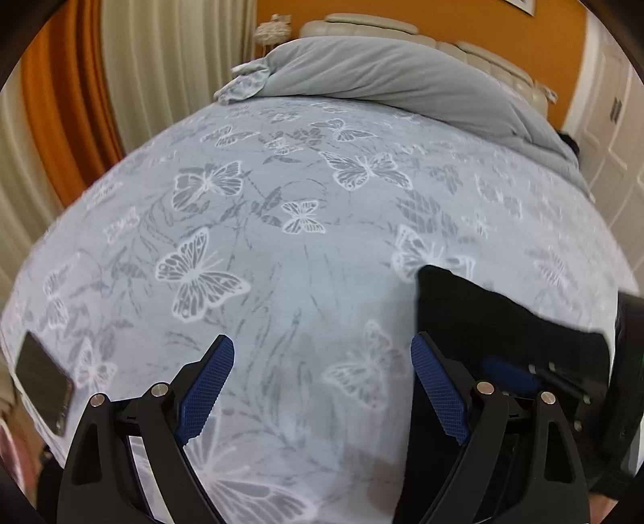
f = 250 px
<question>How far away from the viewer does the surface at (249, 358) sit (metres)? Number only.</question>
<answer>0.194</answer>
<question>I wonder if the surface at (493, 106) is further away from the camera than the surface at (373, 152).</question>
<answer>Yep</answer>
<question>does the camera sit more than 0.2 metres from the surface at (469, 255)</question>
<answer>Yep</answer>
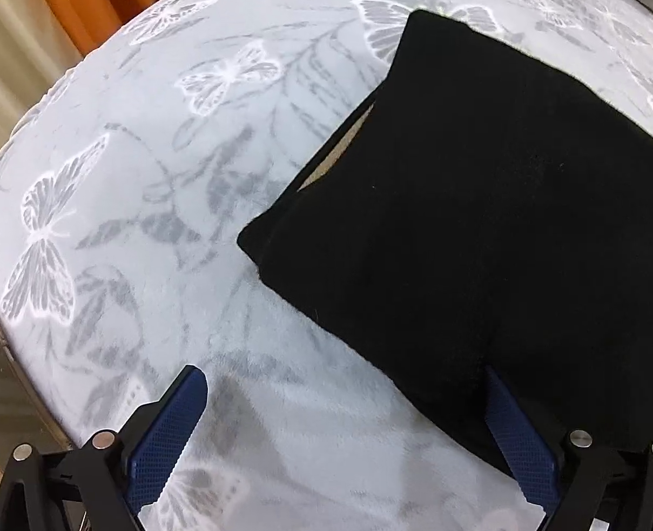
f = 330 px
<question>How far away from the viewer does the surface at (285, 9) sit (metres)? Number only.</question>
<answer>0.209</answer>
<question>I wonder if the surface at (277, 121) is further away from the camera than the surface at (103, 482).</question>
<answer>Yep</answer>
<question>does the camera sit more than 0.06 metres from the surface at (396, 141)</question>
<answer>Yep</answer>
